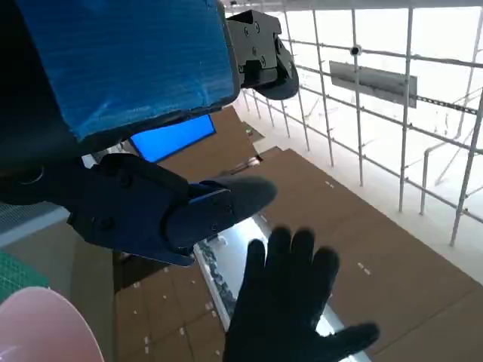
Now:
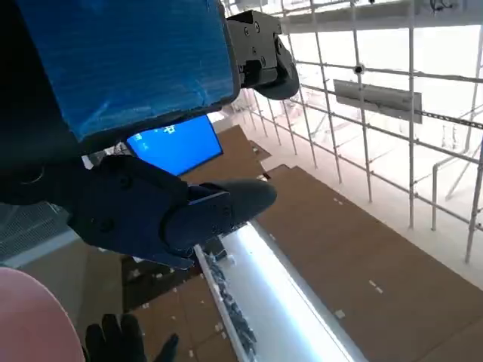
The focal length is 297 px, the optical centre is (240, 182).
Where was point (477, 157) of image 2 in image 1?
[468, 144]
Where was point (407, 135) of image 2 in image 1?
[400, 119]
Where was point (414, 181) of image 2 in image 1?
[405, 166]
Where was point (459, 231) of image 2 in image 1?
[447, 215]
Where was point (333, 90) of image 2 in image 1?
[328, 71]
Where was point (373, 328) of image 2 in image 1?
[359, 308]
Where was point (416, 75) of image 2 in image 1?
[412, 58]
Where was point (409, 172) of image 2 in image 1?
[401, 156]
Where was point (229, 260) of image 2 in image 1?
[221, 241]
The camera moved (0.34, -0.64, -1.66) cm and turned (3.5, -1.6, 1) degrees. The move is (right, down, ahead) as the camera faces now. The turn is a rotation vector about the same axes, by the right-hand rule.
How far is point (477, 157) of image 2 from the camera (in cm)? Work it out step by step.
Match in image 1: (468, 144)
Lens distortion: small
With the camera's turn undone = (468, 144) rotated by (-3.5, 1.6, -1) degrees = (479, 158)
Parallax in x = 479 - 477 = 2 px, too small to triangulate
Depth by eye: about 242.5 cm
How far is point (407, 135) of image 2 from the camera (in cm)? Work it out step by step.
Match in image 1: (400, 119)
Lens distortion: small
With the camera's turn undone = (400, 119) rotated by (-3.5, 1.6, -1) degrees = (408, 134)
Parallax in x = 408 - 407 = 1 px, too small to triangulate
Depth by eye: about 292.2 cm
